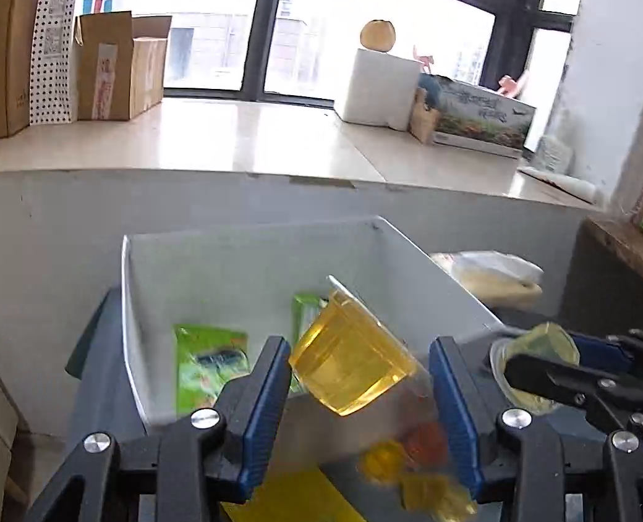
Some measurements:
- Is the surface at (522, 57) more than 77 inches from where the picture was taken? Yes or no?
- no
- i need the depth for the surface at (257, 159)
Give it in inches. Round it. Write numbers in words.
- twenty-one inches
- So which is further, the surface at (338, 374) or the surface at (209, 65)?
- the surface at (209, 65)
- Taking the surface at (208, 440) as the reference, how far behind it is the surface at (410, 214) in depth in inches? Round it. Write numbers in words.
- nineteen inches
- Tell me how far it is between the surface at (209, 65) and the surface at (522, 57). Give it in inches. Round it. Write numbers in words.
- thirty-six inches
